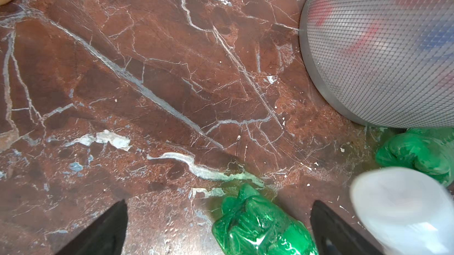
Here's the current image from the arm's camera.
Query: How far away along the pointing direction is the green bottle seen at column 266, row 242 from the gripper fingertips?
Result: That'd be 0.024 meters.
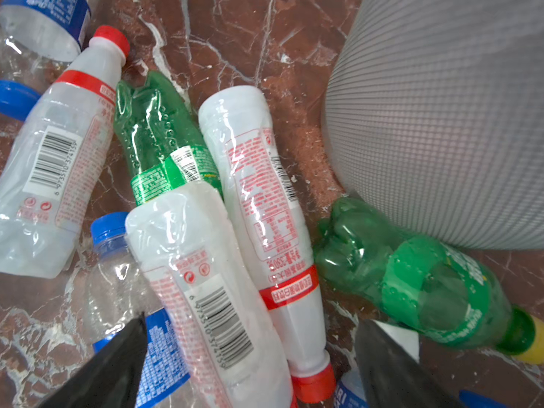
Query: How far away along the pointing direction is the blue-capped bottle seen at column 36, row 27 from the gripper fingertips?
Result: That'd be 0.174 meters.
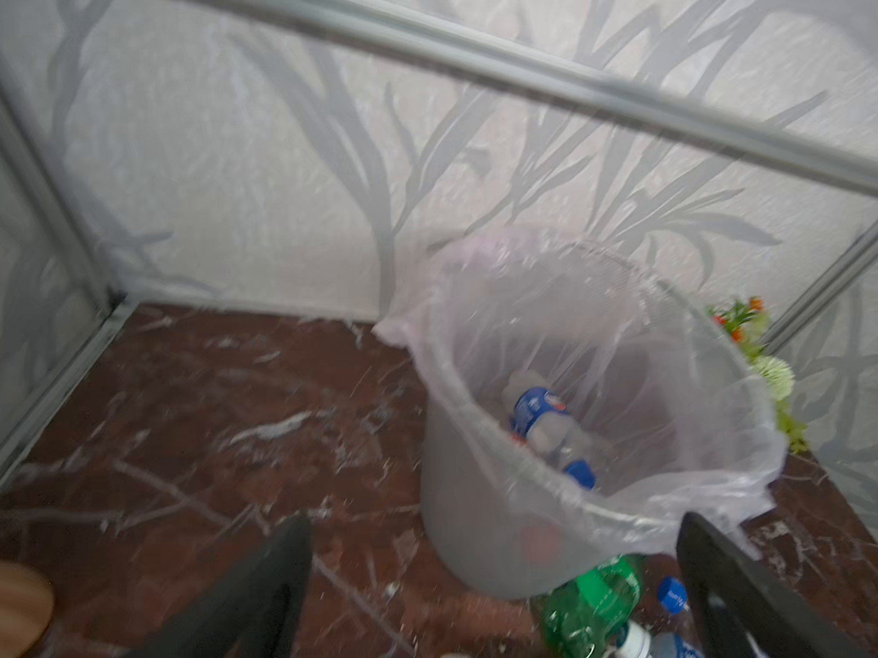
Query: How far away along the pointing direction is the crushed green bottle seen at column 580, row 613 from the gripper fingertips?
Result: That'd be 0.140 meters.
